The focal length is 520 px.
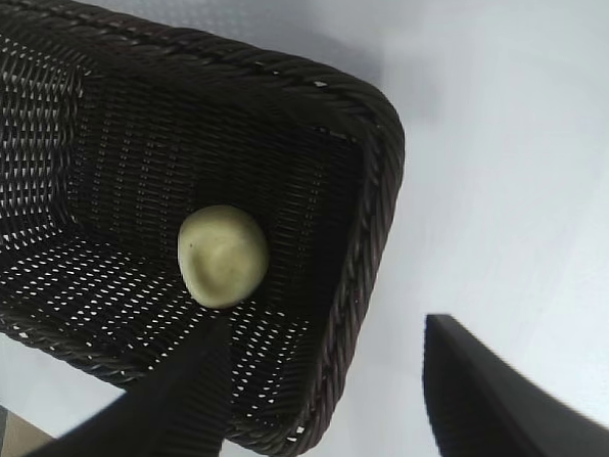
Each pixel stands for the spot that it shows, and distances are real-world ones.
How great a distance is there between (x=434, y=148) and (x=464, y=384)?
22.7cm

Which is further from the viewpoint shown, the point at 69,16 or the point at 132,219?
the point at 132,219

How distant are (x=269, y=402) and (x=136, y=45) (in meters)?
0.191

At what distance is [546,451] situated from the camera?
2.66 inches

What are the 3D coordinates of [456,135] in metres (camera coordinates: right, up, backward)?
(0.087, 0.053, -0.297)

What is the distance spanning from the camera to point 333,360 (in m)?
0.239

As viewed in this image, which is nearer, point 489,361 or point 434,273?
point 489,361

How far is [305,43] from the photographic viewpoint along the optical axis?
0.320 metres

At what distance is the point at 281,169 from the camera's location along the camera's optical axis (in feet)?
1.087

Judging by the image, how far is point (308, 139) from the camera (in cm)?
32.3

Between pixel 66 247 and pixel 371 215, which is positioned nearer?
pixel 371 215

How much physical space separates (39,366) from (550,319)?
381mm

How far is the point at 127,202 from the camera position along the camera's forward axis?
0.373 metres

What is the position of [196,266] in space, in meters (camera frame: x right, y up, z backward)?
(-0.063, -0.022, -0.309)

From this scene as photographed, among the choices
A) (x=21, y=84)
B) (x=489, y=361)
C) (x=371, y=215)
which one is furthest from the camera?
(x=21, y=84)

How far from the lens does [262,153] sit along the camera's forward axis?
13.16 inches

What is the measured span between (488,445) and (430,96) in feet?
0.813

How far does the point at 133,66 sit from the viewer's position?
323 mm

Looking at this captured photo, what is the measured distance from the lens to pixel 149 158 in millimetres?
361

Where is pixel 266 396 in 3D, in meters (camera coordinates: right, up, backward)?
(-0.020, -0.090, -0.284)

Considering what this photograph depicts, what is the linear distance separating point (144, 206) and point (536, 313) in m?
0.261

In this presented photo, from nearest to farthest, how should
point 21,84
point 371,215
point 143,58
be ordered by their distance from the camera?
point 371,215
point 143,58
point 21,84

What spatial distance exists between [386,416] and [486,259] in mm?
117
